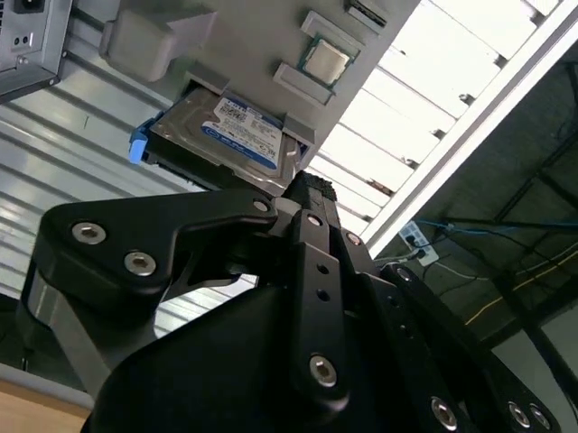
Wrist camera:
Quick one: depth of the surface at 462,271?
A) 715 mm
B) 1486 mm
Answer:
B)
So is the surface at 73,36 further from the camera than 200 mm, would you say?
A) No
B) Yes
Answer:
B)
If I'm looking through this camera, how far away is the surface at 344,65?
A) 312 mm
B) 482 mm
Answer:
A)
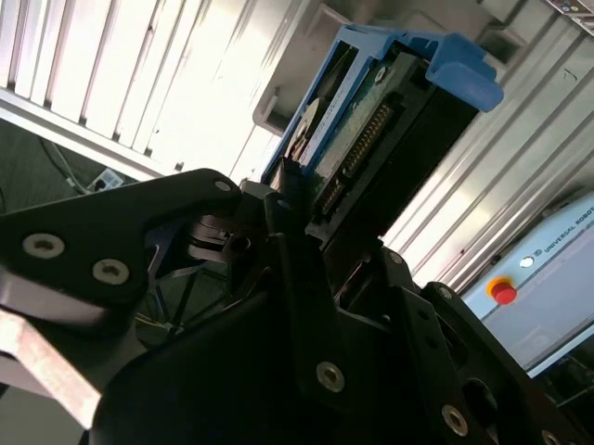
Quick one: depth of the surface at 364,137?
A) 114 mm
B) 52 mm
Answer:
A)
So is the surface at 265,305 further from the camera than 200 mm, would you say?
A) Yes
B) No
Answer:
B)
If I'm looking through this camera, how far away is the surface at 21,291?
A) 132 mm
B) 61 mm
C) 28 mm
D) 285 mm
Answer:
B)
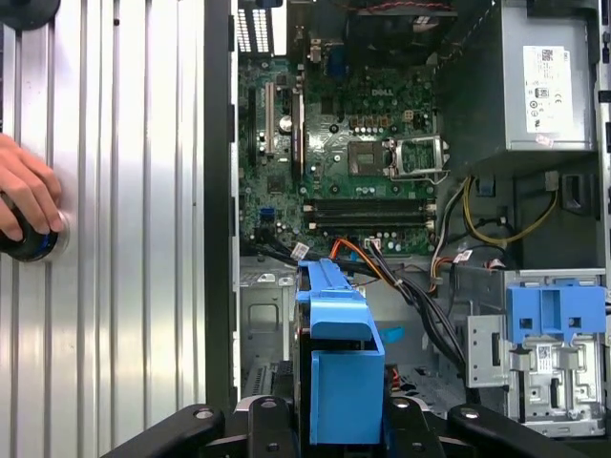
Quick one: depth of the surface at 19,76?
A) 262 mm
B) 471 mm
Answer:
B)
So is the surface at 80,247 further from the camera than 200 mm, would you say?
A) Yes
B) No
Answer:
A)
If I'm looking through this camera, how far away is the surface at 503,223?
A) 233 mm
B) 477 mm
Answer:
B)
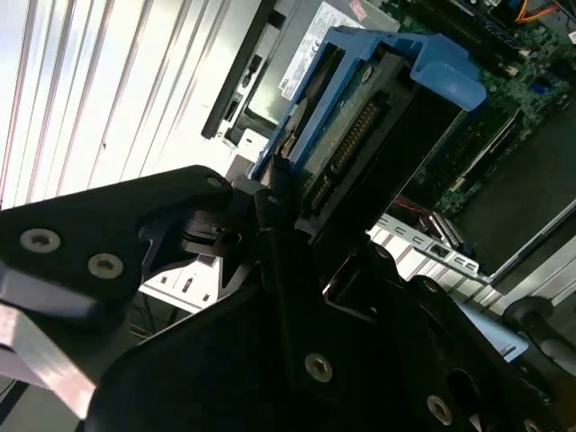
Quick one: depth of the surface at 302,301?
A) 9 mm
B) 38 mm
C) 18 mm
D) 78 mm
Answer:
D)
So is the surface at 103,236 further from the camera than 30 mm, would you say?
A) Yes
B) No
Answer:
A)
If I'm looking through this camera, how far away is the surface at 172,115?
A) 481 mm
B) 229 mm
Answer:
A)
